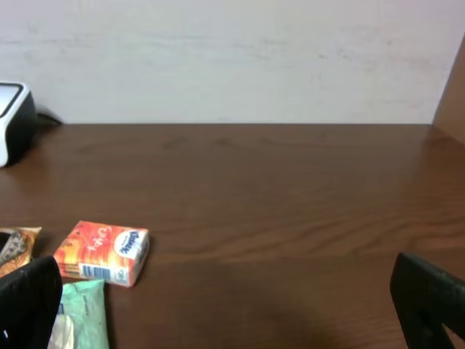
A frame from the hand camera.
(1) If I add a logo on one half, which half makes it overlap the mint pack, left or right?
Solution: left
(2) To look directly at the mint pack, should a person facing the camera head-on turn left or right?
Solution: right
